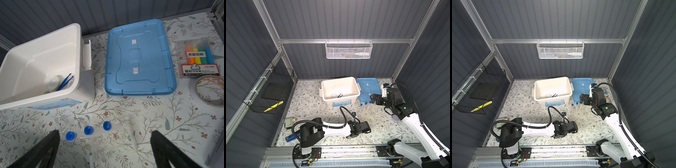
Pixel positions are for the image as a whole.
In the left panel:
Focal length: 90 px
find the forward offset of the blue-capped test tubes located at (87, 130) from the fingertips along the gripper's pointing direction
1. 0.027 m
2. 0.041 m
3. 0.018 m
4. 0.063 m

4

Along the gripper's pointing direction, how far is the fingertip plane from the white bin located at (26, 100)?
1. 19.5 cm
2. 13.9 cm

2

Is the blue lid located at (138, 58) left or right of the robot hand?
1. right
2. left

1

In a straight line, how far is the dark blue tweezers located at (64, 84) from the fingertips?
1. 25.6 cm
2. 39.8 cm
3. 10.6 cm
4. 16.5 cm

2

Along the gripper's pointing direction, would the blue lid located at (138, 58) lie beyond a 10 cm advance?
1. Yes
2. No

1

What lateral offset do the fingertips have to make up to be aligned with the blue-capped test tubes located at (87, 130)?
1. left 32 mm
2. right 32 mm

1

